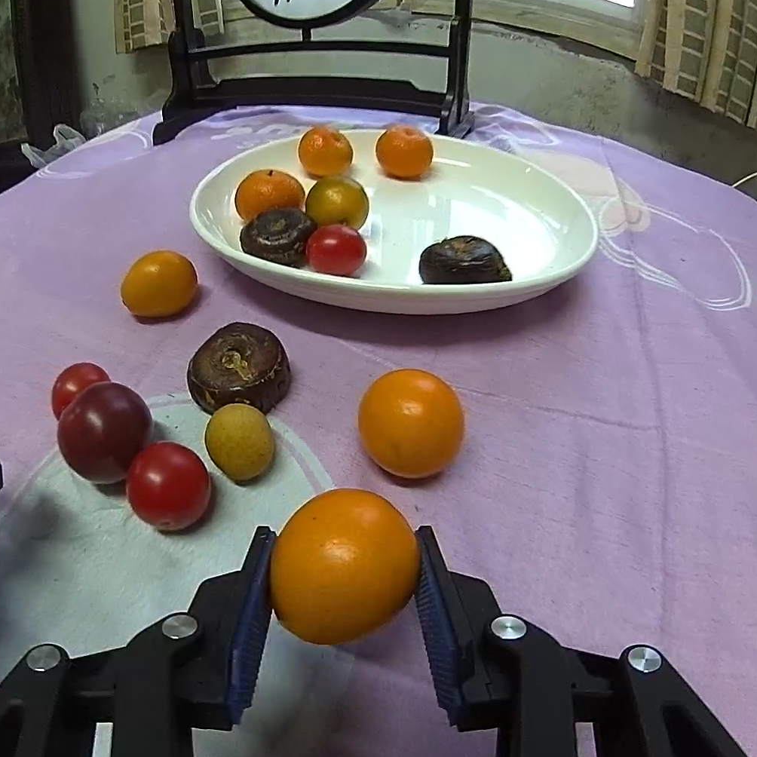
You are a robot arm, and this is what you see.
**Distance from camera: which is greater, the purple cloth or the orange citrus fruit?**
Checking the purple cloth against the orange citrus fruit, the farther from the camera turns out to be the purple cloth.

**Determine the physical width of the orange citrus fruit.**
A grasp on the orange citrus fruit requires a jaw opening of about 3.5 centimeters.

